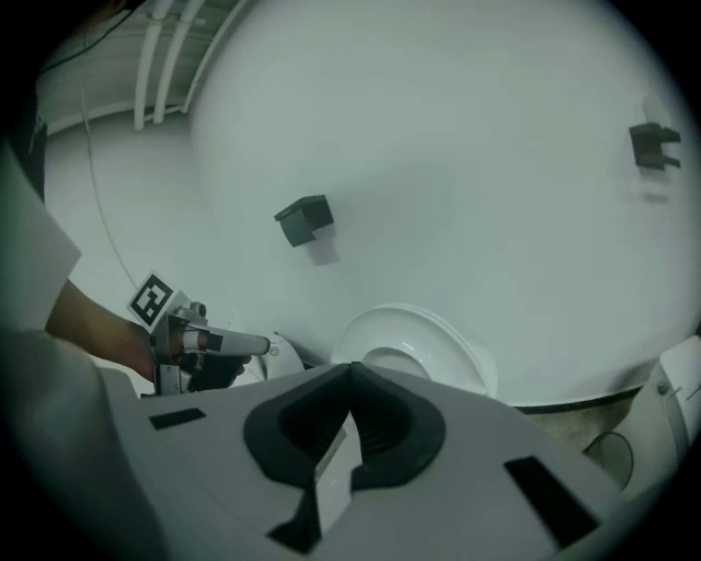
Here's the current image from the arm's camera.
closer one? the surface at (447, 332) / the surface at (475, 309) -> It's the surface at (447, 332).
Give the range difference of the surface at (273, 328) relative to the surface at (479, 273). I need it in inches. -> Roughly 31.9 inches farther from the camera.
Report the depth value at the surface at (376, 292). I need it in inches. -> Somewhere near 23.1 inches.
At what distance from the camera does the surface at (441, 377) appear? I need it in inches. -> Around 9.6 inches.
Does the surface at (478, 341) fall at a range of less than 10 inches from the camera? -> no
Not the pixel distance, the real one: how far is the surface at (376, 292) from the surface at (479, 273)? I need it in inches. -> Best guess: 13.2 inches.
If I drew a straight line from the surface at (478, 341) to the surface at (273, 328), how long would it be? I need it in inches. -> About 50.5 inches.
